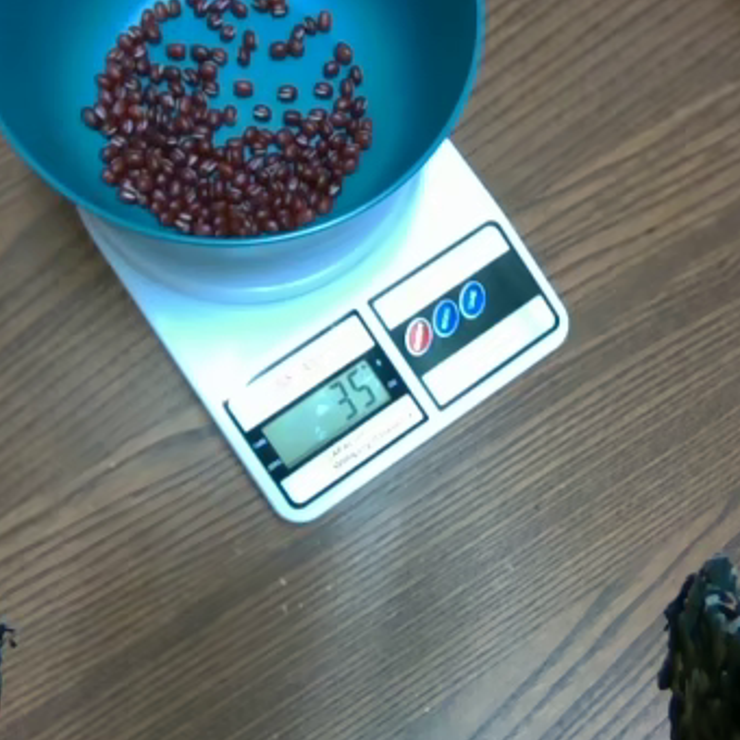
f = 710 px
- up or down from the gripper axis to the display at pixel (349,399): Down.
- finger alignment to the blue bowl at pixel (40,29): Left 11cm, up 7cm.
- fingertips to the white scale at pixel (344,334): 21cm.
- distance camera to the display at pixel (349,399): 29cm.
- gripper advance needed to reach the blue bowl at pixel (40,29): 21cm.
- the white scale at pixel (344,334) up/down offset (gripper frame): Down 4cm.
